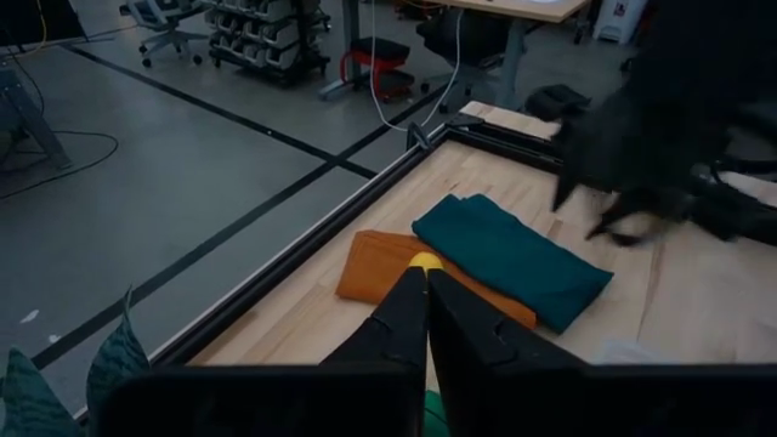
How far past the fingertips, in the pointing direction, is the orange cloth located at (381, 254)? [m] A rough figure will do.

Roughly 0.38 meters.

Say whether the arm needs to shift left or right to align with the orange cloth.

Left.

